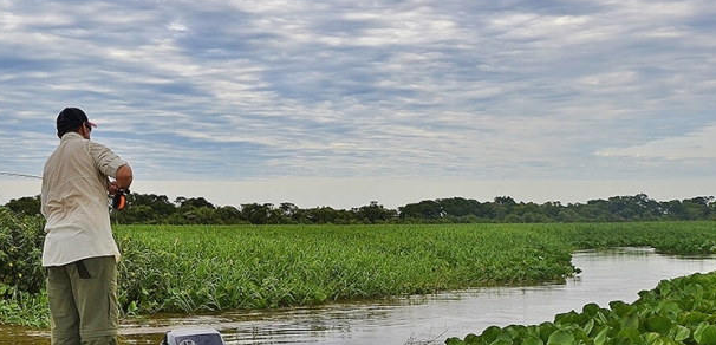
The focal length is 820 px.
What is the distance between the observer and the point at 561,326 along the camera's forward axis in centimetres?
404

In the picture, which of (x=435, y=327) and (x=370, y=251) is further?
(x=370, y=251)

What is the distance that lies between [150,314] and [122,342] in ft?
6.08

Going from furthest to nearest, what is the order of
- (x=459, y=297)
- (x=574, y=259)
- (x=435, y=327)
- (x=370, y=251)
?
(x=574, y=259)
(x=370, y=251)
(x=459, y=297)
(x=435, y=327)

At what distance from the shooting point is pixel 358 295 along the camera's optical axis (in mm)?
11619

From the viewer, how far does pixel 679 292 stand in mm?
5472

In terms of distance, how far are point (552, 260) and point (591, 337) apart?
13.4 meters

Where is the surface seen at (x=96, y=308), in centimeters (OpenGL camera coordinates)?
(-134, -70, -420)

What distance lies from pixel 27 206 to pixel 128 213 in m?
13.7

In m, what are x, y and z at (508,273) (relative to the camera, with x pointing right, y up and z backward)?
(2.78, -1.87, -15.17)

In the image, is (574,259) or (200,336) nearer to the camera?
(200,336)

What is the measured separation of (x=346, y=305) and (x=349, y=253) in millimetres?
2867

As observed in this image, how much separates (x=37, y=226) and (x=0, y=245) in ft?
1.80

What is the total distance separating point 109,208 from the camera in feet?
15.1

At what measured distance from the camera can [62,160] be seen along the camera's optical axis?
14.6ft

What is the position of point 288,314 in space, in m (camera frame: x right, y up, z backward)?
(-0.81, -1.67, -9.62)

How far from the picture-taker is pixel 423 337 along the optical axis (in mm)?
8045

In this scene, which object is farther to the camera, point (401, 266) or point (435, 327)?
point (401, 266)

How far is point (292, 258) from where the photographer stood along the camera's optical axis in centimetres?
1215

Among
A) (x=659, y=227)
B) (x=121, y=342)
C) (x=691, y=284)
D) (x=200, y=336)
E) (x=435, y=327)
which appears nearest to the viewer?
(x=200, y=336)

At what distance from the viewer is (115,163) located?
4.35m

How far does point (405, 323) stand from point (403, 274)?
3.80 m

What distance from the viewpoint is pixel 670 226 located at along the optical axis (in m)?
43.5
